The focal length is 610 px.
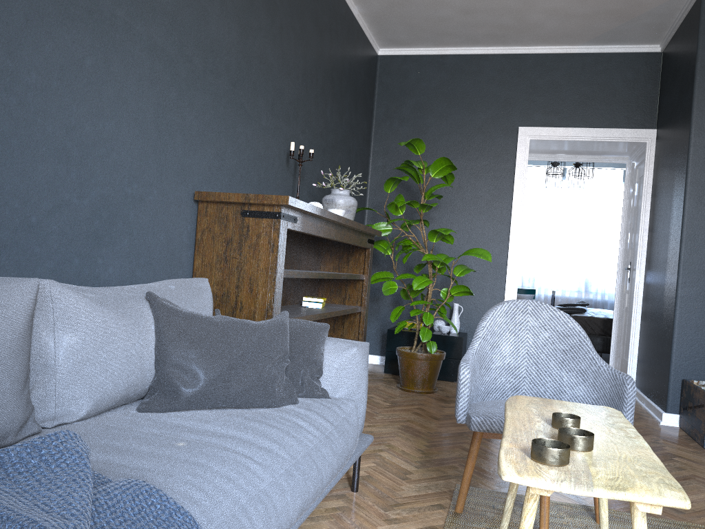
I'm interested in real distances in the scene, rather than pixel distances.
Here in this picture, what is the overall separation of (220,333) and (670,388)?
3476mm

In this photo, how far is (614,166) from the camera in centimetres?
976

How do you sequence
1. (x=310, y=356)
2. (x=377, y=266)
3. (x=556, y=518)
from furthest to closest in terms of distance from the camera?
(x=377, y=266) > (x=556, y=518) > (x=310, y=356)

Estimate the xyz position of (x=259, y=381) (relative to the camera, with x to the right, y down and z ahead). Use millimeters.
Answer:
(-286, 328, 1874)

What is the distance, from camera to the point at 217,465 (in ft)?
4.56

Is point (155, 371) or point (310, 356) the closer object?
point (155, 371)

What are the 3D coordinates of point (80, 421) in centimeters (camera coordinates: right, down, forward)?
(-72, 39, 162)

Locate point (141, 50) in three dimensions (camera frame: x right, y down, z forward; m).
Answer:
(-0.80, -0.85, 2.31)

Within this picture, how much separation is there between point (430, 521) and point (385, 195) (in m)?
3.99

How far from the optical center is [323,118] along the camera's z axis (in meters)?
4.45

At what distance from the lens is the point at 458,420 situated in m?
2.19

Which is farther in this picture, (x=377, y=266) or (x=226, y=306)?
(x=377, y=266)

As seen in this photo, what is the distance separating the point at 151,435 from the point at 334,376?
2.86 feet

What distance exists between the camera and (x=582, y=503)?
98.0 inches

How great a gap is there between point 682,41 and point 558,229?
19.0ft

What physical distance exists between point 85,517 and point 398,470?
1958 millimetres

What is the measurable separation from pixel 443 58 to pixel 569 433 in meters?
5.00

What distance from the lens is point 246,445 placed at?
1561 mm

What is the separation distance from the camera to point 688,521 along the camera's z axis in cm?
239

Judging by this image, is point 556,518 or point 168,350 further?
point 556,518

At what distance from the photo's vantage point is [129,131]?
7.46 ft

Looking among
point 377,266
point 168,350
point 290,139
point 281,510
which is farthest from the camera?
point 377,266

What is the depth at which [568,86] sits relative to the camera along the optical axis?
5.42m
